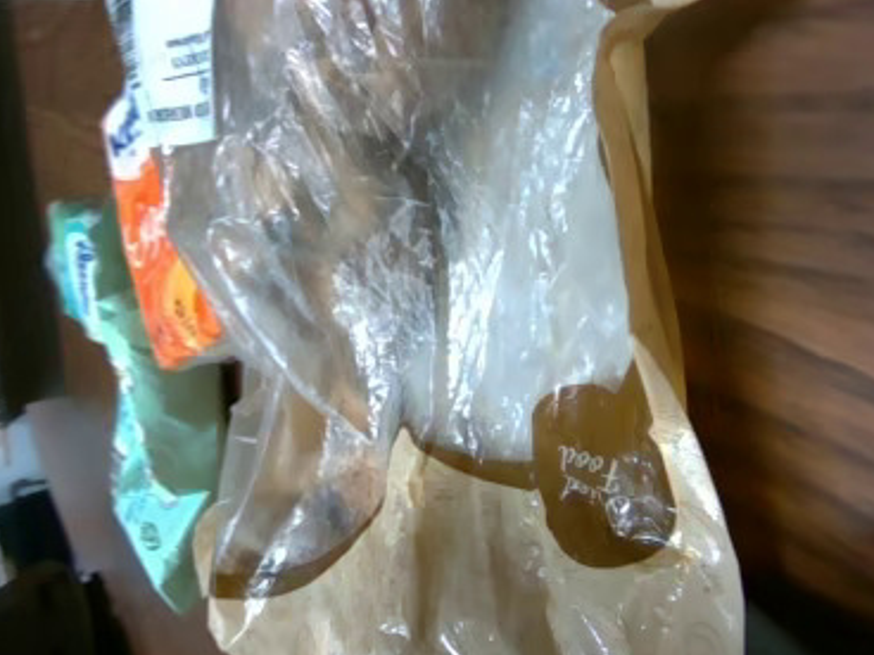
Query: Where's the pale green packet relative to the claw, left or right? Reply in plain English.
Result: The lateral correction needed for the pale green packet is to the left.
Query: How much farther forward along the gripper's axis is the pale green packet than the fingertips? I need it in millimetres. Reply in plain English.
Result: Ignoring sideways offset, the pale green packet is ahead of the fingertips along the gripper's pointing direction by 141 millimetres.
